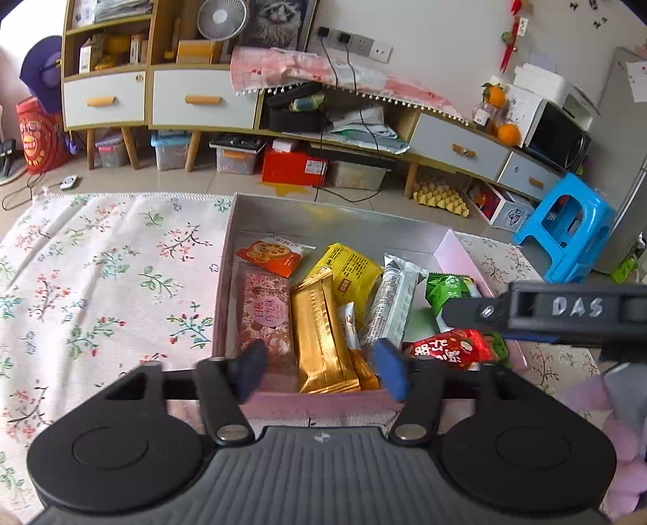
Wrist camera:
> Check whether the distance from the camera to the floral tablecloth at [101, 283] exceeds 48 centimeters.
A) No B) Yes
A) No
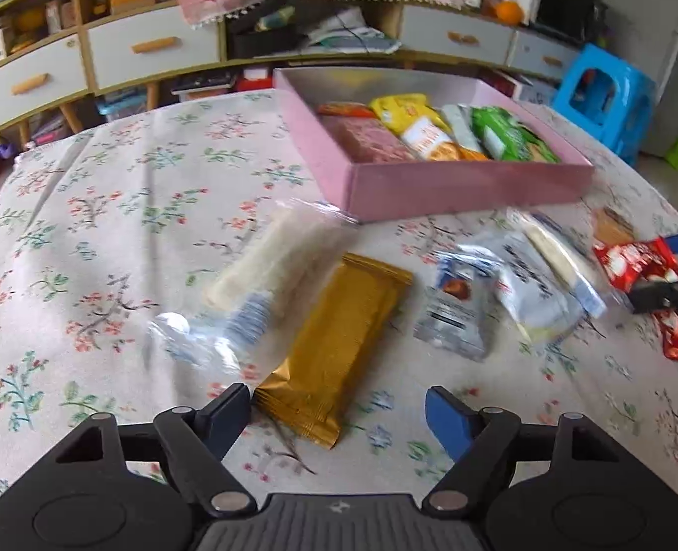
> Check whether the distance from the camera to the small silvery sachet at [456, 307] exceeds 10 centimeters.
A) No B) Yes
B) Yes
